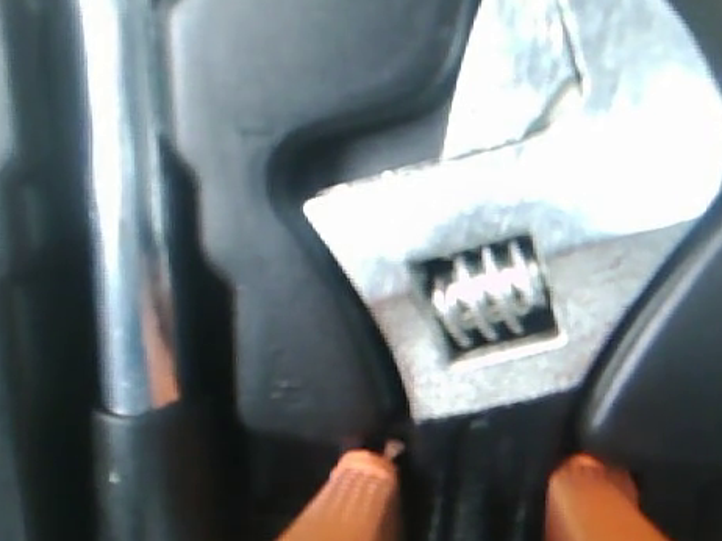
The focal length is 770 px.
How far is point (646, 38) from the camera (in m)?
0.085
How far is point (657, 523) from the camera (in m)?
0.109
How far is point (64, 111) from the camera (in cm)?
9.7
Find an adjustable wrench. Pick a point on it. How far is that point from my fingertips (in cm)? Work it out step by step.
Where the fingertips would meet: at (473, 490), depth ≈ 12.0 cm
Adjustable wrench: at (510, 243), depth ≈ 9.4 cm
Forward = object depth - fingertip depth = 9.4 - 12.0 = -2.6 cm
Right of the fingertips ≈ 0.5 cm
Down from the fingertips ≈ -3.7 cm
Distance = √(forward² + right² + down²) = √((-2.6)² + 0.5² + (-3.7)²) = 4.5 cm
